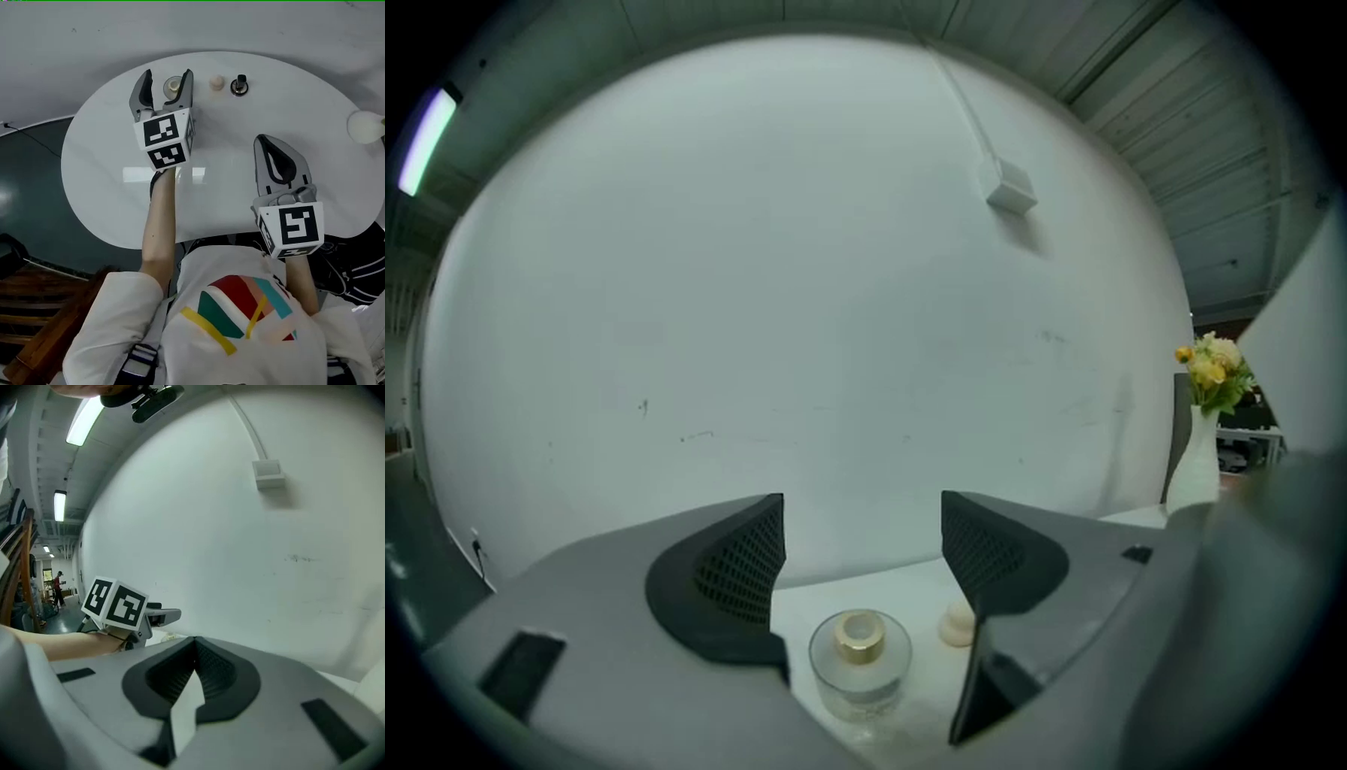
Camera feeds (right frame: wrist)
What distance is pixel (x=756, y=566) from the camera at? Estimated at 6.4 centimetres.
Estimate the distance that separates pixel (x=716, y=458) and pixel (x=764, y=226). It comes to 27.5 centimetres.
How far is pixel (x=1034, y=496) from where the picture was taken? 29.3 centimetres, roughly.
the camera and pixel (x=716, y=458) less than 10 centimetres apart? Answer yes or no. No.
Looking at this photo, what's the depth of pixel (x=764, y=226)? The camera is 22.5 centimetres from pixel (x=764, y=226).
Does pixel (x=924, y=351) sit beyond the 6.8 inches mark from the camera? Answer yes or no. Yes.
